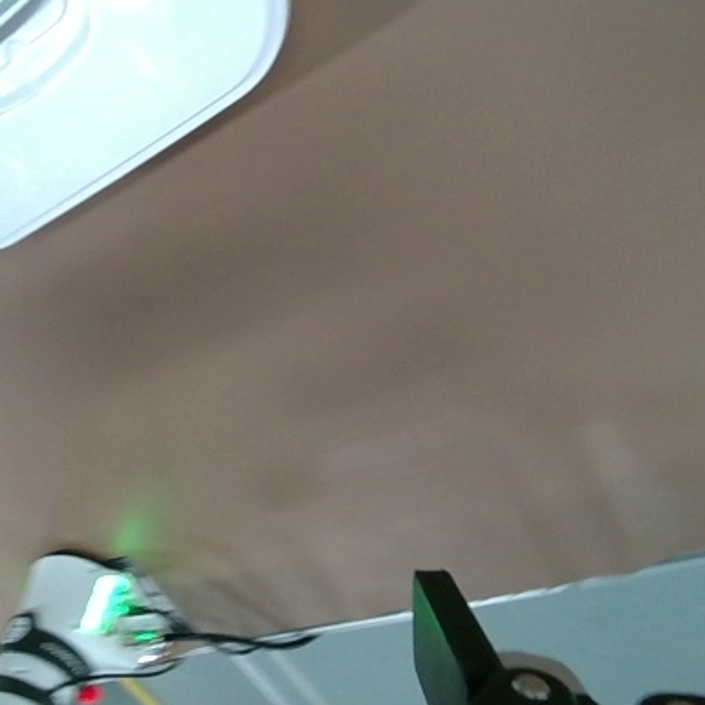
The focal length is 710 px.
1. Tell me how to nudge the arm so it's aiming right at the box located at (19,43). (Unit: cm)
13.1 centimetres to the left / 20.5 centimetres up
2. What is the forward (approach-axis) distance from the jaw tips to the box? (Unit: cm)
30.3 centimetres
